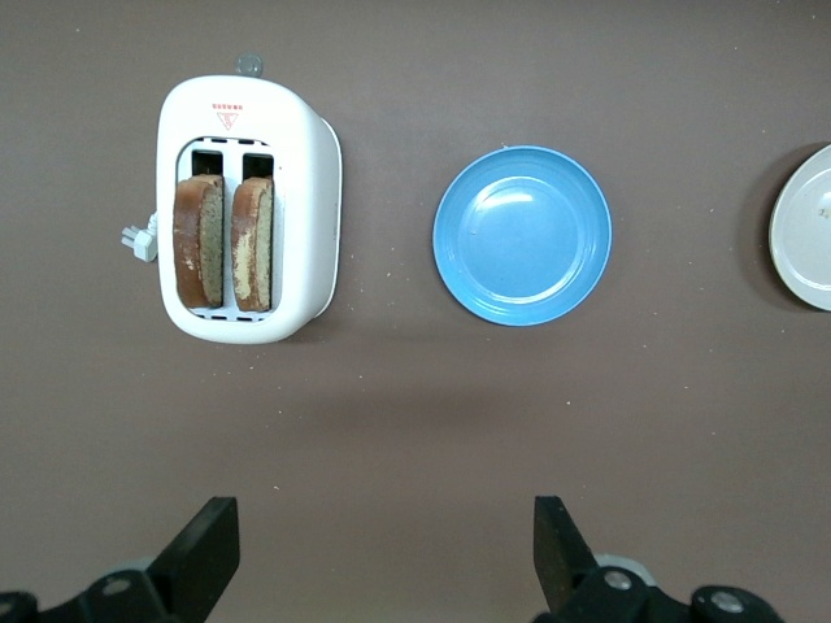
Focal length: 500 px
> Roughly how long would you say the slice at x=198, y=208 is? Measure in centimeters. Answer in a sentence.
It's 10.0 cm long.
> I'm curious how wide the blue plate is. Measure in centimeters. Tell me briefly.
19.7 cm wide.
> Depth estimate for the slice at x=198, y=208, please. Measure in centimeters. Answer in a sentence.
It's roughly 36.5 cm from the lens.
